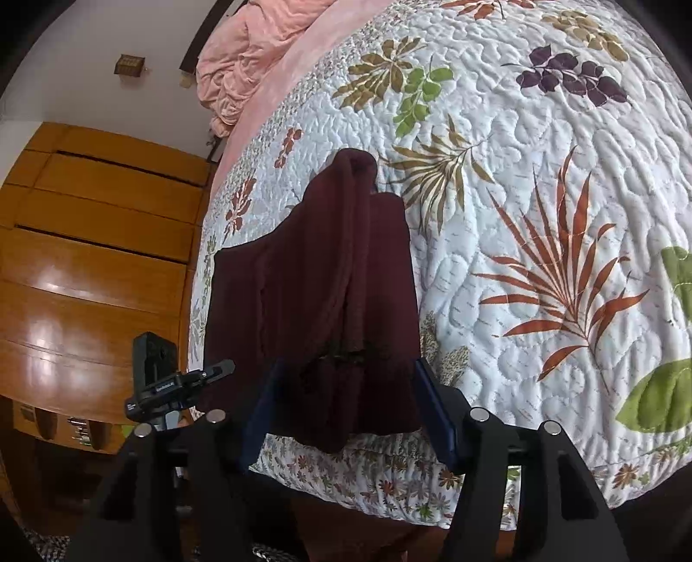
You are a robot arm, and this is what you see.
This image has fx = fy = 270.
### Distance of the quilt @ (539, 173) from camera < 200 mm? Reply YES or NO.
YES

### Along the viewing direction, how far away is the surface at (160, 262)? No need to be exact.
roughly 1588 mm

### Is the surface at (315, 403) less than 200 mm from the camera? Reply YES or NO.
YES

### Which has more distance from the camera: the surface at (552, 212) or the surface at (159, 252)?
the surface at (159, 252)

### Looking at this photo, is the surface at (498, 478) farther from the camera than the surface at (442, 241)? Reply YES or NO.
NO

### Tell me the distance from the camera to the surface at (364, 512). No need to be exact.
roughly 162 mm

